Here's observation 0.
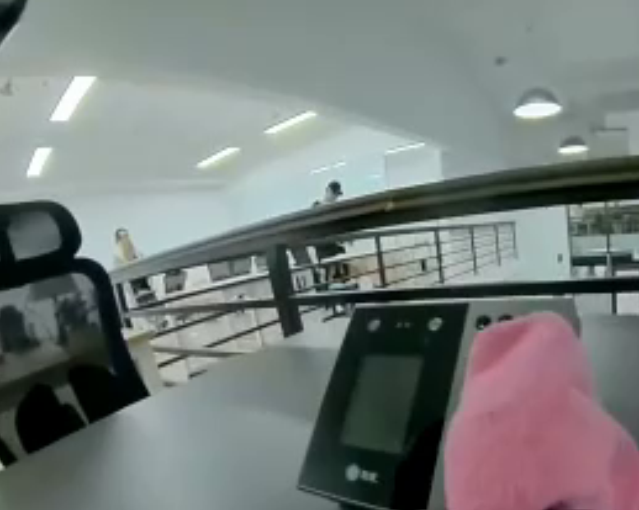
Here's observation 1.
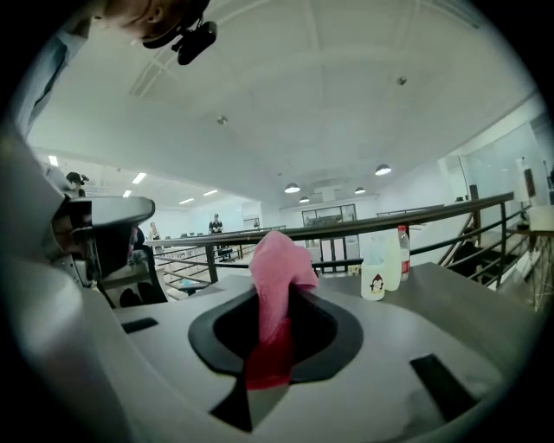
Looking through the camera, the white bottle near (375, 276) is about 35 centimeters away.
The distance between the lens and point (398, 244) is 37 centimeters.
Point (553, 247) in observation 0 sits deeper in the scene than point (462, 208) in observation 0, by 590 centimeters.
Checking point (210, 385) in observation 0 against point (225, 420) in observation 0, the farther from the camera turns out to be point (210, 385) in observation 0.
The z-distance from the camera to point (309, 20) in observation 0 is 314 centimeters.
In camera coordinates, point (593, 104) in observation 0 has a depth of 490 centimeters.
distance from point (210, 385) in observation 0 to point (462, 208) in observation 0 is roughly 55 centimeters
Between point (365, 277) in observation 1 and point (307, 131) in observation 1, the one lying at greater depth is point (307, 131) in observation 1.
